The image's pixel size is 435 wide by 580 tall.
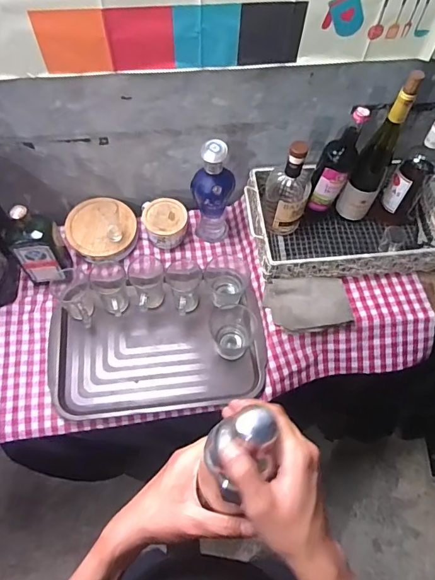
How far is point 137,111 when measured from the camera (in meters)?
0.816

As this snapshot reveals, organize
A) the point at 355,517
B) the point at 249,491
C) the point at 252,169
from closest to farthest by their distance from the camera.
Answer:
the point at 249,491, the point at 252,169, the point at 355,517

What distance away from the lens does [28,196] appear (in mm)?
964

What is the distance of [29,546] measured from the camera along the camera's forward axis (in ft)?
4.331

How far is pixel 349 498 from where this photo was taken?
1.391 m

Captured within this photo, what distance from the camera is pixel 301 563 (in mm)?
348

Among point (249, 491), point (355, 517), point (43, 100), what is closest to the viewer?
point (249, 491)

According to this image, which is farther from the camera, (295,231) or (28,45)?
(295,231)

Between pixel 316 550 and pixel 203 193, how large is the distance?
0.654m

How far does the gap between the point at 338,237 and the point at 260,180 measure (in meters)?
0.218

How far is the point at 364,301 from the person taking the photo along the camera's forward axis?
90.7 cm

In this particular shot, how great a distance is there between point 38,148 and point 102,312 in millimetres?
351

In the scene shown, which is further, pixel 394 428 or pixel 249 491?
pixel 394 428

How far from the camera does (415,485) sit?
138.5 cm

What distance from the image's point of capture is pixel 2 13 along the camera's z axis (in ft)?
2.079

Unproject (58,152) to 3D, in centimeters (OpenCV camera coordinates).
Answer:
(-31.7, -27.5, 87.0)

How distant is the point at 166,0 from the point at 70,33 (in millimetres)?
157

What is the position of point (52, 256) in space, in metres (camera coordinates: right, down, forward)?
(-0.327, -0.065, 0.860)

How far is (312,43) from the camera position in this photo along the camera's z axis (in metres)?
0.731

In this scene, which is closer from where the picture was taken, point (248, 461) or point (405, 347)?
point (248, 461)

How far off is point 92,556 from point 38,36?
2.337 feet

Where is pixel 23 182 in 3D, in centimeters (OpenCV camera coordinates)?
(-41.4, -23.0, 93.0)

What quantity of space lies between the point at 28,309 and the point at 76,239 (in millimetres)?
181
